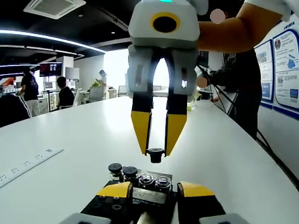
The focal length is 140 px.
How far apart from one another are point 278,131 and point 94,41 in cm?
607.6

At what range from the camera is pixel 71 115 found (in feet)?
2.465

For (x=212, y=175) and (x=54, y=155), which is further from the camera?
(x=54, y=155)

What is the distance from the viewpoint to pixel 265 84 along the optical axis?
1900mm

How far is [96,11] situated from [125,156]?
12.892 ft

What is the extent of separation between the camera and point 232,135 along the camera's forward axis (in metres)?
0.443

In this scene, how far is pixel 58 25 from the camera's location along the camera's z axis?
9.702ft

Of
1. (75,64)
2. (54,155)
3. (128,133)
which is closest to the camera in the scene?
(54,155)

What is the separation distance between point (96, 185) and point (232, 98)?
3.259 feet

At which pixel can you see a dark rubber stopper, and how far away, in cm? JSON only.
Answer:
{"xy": [155, 154], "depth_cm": 14.8}

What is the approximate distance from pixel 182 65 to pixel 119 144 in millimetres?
304

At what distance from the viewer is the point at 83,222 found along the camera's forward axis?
1.72 inches

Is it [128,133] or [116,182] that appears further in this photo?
[128,133]

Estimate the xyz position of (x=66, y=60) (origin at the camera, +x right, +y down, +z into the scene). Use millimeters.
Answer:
(-3800, -2376, 5358)

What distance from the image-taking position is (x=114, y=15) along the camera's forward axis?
318.4 centimetres

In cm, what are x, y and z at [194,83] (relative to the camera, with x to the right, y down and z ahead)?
(5.2, -3.4, 15.5)

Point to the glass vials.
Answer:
(148, 180)

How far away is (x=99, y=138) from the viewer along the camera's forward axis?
43.1cm

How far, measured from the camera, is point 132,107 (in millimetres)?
154
